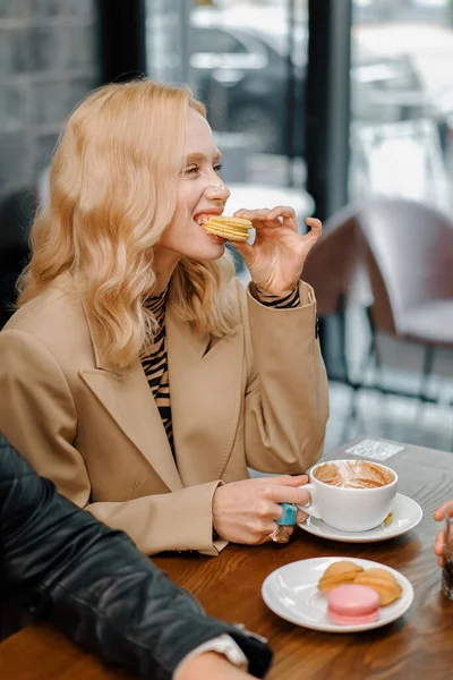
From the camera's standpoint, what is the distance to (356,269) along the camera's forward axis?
404cm

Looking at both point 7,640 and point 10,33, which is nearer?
point 7,640

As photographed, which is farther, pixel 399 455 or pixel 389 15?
pixel 389 15

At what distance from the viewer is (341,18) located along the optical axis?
4.51 meters

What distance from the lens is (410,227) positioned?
161 inches

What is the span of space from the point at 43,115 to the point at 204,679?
3812mm

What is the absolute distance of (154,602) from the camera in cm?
125

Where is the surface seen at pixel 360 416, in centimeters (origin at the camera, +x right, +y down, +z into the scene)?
(60, 34, 448)

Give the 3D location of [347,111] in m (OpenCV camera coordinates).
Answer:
(0.56, -1.05, 4.66)

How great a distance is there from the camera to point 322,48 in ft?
14.9

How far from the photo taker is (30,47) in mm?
4453

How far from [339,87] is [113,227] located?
3001mm

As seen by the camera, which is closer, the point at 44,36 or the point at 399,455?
the point at 399,455

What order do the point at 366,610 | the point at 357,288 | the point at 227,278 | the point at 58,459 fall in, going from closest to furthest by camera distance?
the point at 366,610 → the point at 58,459 → the point at 227,278 → the point at 357,288

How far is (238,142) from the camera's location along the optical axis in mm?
4914

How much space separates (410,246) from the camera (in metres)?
4.07

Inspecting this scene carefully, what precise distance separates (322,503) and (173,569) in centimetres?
24

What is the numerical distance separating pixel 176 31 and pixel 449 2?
1.33m

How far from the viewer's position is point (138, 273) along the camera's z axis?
6.00 feet

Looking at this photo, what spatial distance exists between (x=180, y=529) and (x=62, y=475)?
249 millimetres

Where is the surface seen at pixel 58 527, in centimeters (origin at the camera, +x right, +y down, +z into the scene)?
(-22, 25, 135)

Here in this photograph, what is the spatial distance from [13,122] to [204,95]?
1025 mm

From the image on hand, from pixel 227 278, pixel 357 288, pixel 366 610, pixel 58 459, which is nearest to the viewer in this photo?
pixel 366 610
